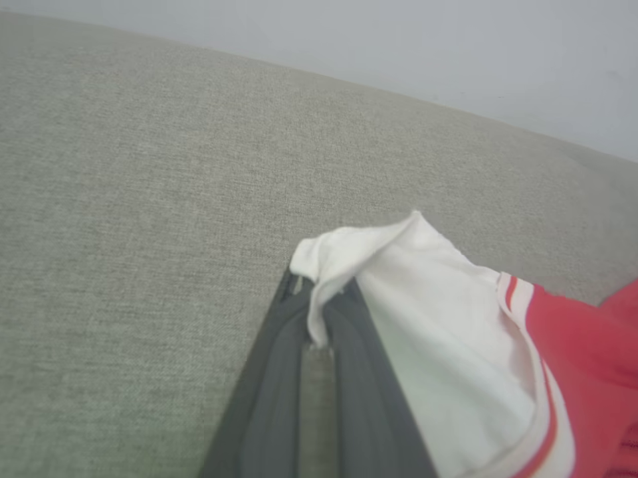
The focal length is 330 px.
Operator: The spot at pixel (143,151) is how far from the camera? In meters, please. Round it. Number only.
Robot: 0.19
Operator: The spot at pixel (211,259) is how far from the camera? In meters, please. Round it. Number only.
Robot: 0.15
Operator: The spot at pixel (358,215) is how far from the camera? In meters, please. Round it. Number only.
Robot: 0.19
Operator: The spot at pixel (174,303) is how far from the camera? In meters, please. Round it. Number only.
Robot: 0.14
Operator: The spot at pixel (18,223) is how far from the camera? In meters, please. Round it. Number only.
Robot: 0.14
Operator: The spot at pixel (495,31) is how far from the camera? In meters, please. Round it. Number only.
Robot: 0.46
